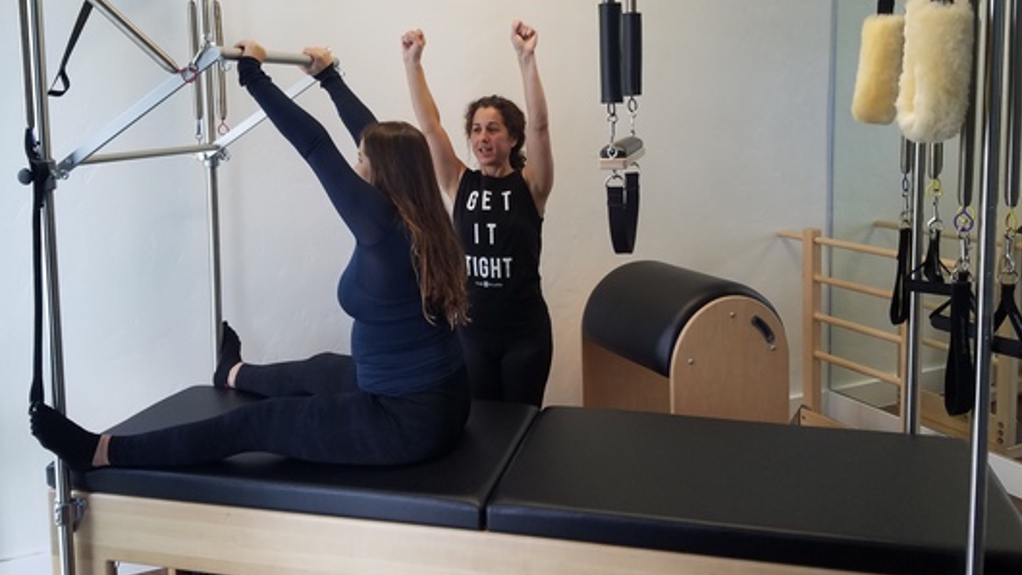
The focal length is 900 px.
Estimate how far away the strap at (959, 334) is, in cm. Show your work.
Edges: (959, 270), (959, 416)
Actual span ≈ 28.9 cm
Apparent span = 416 - 270 = 146 px
Distance from the camera = focal length × actual span / apparent span = 900 × 28.9 / 146 = 178.2 cm
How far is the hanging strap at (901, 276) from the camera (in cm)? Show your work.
Edges: (906, 225), (897, 325)
Actual span ≈ 28.0 cm
Apparent span = √((906 - 897)² + (325 - 225)²) = 100 px
Distance from the camera = focal length × actual span / apparent span = 900 × 28.0 / 100 = 252.0 cm
